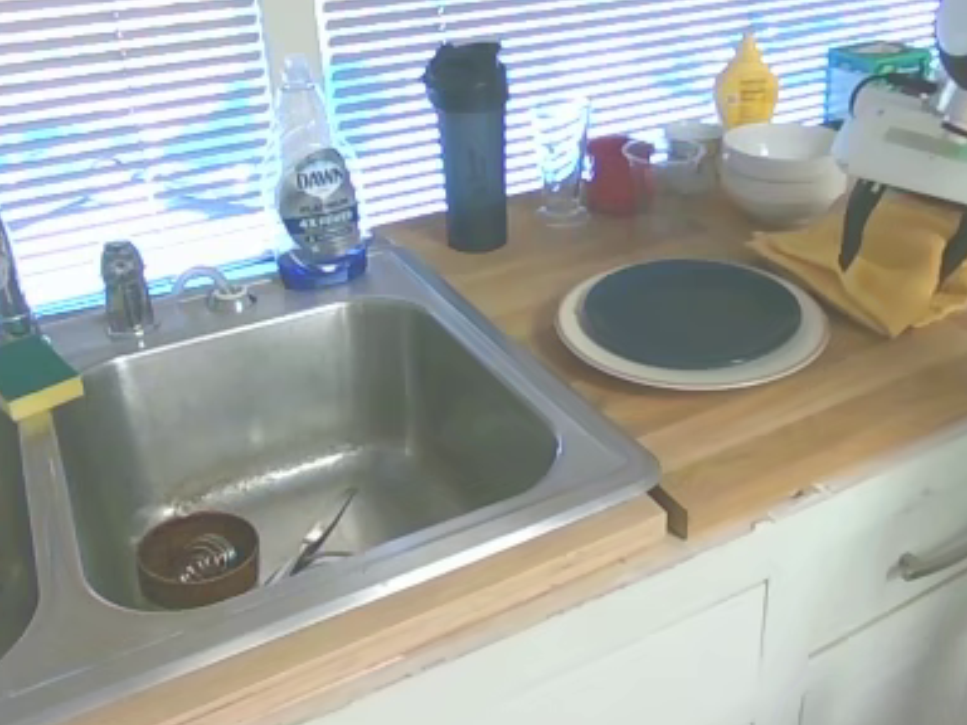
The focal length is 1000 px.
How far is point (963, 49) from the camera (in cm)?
73.0
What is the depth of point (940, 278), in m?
0.96
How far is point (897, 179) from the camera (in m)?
0.91
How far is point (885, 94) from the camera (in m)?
0.89
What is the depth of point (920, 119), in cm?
88.1
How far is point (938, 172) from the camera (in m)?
0.91
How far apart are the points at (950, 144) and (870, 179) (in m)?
0.07
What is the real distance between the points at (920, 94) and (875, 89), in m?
0.04
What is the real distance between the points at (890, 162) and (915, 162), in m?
0.02
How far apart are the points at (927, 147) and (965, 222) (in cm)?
9.2
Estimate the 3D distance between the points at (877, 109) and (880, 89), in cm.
2.0
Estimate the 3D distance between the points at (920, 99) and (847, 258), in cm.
16.5
